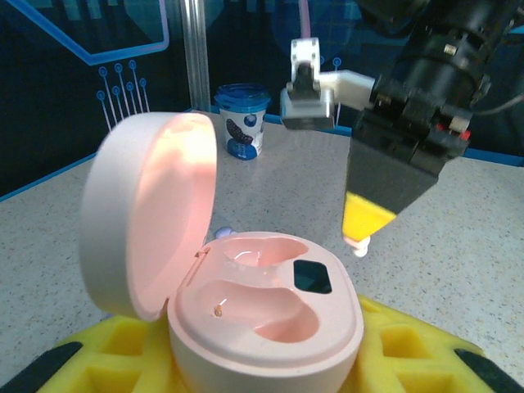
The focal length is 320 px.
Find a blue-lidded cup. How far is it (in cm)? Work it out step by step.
Position in the image: (242, 102)
Edge pixels: (242, 83), (242, 159)
Span in pixels = 159 - 83 = 76 px
Physical span ≈ 12.6 cm
Distance = focal length * physical span / span in pixels = 320 * 12.6 / 76 = 53.1 cm
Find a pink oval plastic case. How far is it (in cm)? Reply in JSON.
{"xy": [135, 190], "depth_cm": 4.5}
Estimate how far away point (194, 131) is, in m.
0.081
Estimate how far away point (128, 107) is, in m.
0.657
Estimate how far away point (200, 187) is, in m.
0.091
